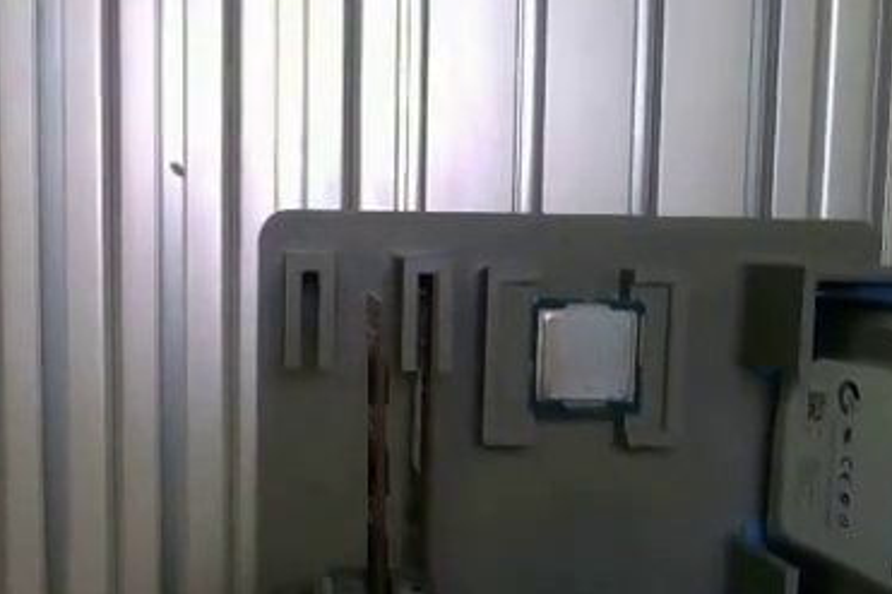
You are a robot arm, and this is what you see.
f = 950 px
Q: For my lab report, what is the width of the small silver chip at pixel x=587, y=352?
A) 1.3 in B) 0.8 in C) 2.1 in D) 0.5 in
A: A)
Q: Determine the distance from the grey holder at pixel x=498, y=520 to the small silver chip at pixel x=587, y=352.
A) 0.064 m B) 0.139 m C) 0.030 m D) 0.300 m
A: A)
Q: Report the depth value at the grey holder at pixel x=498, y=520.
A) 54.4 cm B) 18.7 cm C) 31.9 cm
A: C)
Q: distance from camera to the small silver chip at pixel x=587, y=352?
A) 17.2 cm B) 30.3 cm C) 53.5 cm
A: B)
